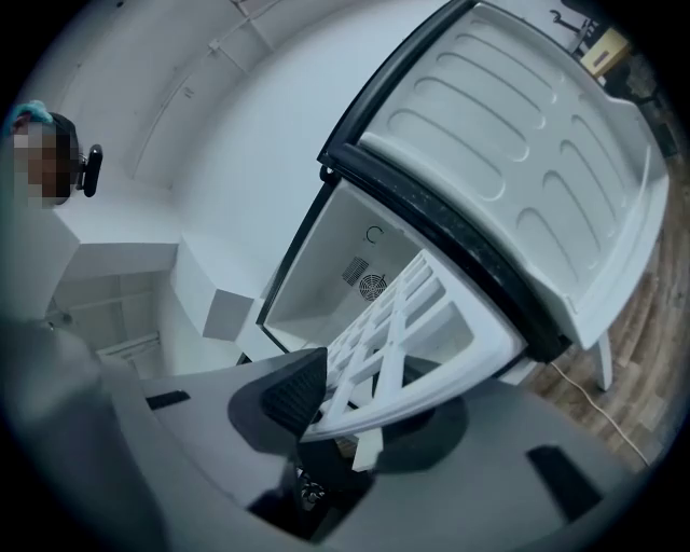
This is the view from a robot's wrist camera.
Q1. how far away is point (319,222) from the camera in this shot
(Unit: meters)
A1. Point (319,222) sits about 0.249 m away.

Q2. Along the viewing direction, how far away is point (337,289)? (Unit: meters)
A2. That's 0.498 m.

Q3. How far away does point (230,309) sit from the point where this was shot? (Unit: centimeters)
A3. 75.9 cm or so.

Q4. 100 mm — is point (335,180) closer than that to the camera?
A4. no

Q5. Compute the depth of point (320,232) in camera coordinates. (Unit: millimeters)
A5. Close to 271 mm.

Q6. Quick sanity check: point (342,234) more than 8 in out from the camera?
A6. yes

